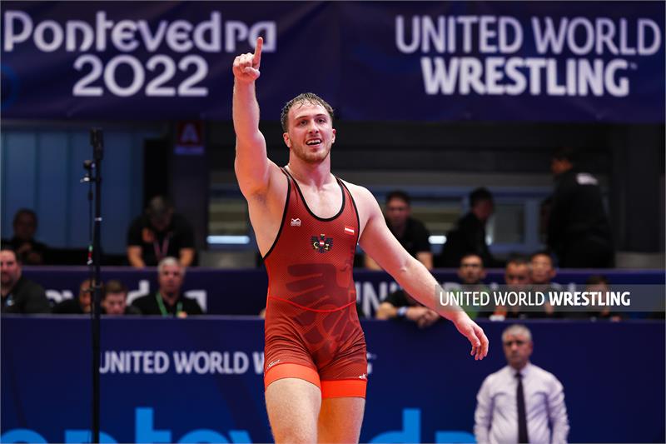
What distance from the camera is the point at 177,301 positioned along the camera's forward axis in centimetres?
1766

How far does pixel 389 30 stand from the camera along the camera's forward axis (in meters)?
18.3

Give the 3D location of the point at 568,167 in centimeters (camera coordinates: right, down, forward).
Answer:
(243, -57, 2117)

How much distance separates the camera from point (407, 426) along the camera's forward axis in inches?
648

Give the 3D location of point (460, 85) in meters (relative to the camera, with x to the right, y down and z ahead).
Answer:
(1.15, -1.23, 18.37)

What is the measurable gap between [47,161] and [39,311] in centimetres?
1025

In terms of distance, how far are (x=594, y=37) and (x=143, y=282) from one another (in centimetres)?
464

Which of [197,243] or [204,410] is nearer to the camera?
[204,410]

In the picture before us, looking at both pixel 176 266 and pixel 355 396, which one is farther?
pixel 176 266

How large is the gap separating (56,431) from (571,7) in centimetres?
604

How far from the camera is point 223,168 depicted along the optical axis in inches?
1070

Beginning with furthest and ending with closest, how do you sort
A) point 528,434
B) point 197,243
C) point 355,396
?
point 197,243 > point 528,434 > point 355,396

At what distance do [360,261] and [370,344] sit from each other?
4.14 meters

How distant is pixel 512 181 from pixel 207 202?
4.56m

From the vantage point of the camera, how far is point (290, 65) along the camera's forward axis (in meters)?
18.2

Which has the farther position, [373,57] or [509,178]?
[509,178]

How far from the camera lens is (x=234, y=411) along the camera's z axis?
54.1 feet

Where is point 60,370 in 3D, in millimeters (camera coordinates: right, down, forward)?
(-2207, 1200, 16562)

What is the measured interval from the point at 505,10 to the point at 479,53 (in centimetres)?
46

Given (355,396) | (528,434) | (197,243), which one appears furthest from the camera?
(197,243)

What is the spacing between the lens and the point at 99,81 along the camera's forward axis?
1833 centimetres

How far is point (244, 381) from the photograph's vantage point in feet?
54.1

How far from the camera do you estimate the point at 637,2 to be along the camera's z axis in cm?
1856
